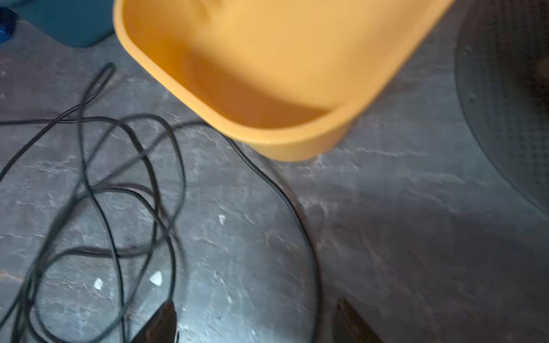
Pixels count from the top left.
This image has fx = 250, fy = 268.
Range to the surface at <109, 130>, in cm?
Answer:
20.0
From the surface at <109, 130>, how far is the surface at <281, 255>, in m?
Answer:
0.175
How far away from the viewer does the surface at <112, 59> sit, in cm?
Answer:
22.0
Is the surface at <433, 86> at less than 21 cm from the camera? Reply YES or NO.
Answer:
YES
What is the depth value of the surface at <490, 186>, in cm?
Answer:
14.5
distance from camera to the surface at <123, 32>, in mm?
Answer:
133
